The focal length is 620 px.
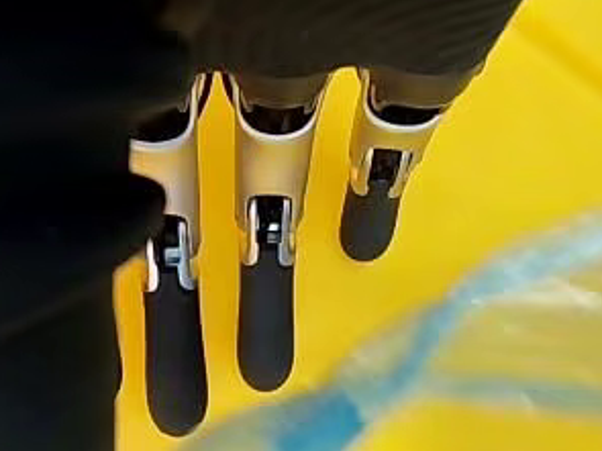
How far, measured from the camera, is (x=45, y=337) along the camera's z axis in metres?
0.05

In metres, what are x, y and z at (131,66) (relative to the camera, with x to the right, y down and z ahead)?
(-0.015, -0.014, 0.054)

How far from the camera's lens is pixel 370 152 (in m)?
0.13

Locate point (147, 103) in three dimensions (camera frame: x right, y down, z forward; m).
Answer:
(-0.014, -0.011, 0.058)

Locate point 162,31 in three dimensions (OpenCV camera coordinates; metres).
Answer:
(-0.013, -0.018, 0.059)

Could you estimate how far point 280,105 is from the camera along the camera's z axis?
0.12 metres

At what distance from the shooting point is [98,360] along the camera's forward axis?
6.0cm

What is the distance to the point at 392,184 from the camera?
0.14 m

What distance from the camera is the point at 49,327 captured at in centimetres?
5.4

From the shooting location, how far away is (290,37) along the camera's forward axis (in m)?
0.08

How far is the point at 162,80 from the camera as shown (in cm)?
5.8

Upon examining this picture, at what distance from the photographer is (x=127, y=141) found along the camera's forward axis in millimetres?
61
